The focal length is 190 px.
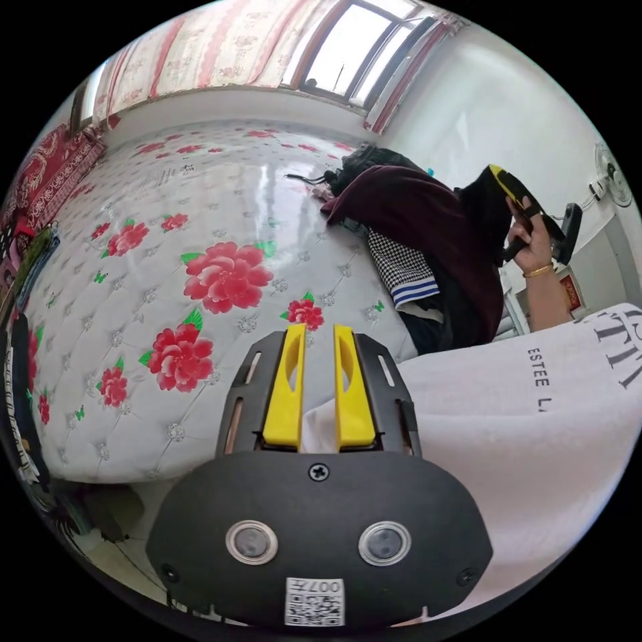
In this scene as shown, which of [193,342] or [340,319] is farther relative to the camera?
[340,319]

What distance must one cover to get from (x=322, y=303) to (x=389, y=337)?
164 mm

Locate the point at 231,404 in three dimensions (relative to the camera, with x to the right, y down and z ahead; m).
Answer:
(-0.039, 0.033, 0.070)

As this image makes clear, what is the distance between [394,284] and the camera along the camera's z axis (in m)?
0.445

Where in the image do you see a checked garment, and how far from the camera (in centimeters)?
(400, 264), 46.7 centimeters

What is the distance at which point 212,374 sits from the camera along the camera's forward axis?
0.830 feet

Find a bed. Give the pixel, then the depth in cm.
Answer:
(220,202), 41.5 cm

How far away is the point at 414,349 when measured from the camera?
416mm

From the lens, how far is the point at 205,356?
26.0 centimetres

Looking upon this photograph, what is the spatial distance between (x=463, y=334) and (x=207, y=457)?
23.54 inches

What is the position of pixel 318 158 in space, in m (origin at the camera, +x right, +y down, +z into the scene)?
(-0.033, -0.889, 0.777)

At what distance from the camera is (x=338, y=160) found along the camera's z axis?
858 mm

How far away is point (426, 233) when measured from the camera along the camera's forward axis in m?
0.423

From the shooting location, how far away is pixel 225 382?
0.255 m

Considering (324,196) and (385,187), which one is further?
(324,196)

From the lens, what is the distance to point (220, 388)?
9.77 inches

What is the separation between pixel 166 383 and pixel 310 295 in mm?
303

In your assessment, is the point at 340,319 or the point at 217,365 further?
the point at 340,319

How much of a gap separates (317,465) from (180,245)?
47.4 centimetres
